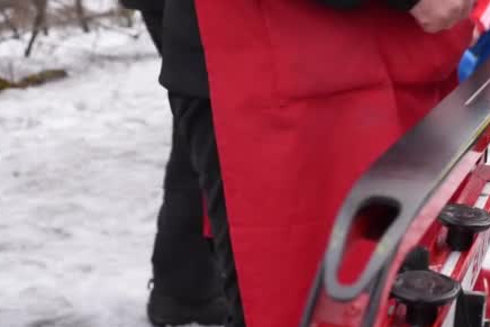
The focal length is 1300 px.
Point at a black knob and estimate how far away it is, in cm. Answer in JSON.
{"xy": [464, 225], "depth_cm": 104.0}
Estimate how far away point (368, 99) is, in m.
1.162
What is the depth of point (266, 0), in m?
1.131
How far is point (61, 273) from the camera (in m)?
2.166
